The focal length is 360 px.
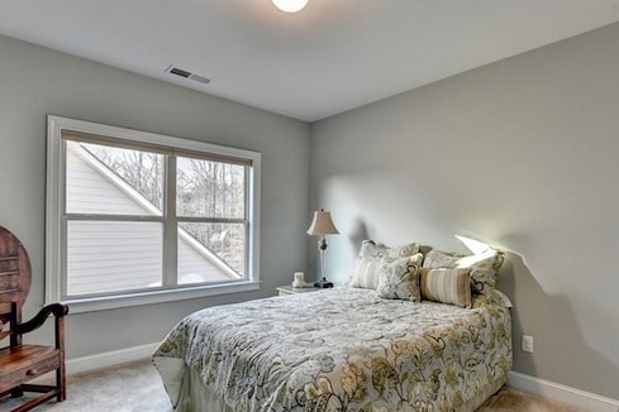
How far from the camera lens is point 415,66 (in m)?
3.06

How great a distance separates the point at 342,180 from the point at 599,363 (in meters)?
2.96

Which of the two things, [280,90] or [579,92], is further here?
[280,90]

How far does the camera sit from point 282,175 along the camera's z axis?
455cm

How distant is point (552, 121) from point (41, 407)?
13.6 ft

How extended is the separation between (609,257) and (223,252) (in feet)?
11.6

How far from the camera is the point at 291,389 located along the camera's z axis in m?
1.43

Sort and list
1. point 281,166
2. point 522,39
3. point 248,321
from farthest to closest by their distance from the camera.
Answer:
point 281,166 → point 522,39 → point 248,321

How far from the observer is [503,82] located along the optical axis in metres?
2.86

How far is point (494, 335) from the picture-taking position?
2326mm

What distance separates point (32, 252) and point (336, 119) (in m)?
3.23

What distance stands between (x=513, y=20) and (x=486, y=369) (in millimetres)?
2334

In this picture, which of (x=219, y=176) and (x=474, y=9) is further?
(x=219, y=176)

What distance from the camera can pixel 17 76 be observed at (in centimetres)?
299

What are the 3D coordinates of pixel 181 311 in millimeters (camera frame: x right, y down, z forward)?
(-1272, 1078, 3681)

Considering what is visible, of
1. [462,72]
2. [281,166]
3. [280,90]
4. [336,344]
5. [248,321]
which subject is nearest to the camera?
[336,344]

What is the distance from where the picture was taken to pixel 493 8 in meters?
2.23

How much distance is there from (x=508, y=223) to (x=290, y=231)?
2.61 metres

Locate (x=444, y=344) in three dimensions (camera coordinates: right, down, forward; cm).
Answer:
(77, 78, 191)

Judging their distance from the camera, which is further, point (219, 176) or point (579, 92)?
point (219, 176)

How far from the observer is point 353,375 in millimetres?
1474

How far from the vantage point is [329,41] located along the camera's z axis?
2740 mm

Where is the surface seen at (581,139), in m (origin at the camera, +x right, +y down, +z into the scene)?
(1.94, -0.47, 2.40)
